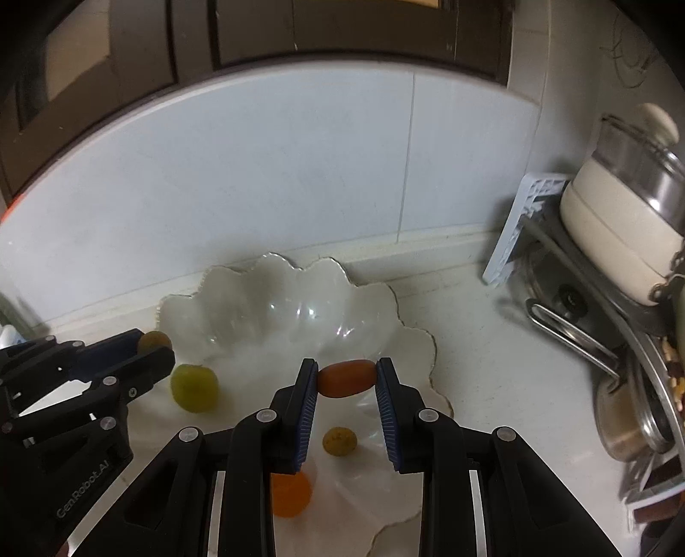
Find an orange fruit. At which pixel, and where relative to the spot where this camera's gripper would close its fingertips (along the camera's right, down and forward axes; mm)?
[291,493], offset (-40, 106, 18)

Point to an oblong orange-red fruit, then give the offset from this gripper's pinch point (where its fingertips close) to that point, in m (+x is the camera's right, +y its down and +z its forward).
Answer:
(348, 378), offset (0.000, 0.002, -0.014)

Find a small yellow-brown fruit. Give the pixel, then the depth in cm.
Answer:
(339, 441), 18.6 cm

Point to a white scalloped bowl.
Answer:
[266, 300]

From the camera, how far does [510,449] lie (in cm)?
5.7

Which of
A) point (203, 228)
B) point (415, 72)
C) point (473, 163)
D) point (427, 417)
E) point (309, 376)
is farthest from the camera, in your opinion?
point (473, 163)

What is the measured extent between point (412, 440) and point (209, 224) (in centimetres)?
25.1

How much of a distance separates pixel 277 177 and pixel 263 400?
0.209 meters

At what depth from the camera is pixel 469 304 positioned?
0.313 m

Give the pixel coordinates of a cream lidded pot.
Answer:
(621, 240)

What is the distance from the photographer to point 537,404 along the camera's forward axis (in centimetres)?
21.8

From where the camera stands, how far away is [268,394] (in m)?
0.234

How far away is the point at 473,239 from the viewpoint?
1.076 ft

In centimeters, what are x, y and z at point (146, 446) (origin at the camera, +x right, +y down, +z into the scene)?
(-17.6, 13.4, 15.3)

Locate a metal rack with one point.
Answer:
[633, 341]

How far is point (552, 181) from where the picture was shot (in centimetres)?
20.7

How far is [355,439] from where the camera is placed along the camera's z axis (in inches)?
7.49

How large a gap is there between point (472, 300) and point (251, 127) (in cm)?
31.6

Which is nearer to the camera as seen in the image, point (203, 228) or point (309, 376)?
point (309, 376)

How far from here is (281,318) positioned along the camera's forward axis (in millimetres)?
272

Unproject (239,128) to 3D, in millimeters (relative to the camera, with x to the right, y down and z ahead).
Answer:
(-88, -136, 173)

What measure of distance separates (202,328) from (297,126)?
220 millimetres

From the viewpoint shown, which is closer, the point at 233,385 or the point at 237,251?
the point at 233,385
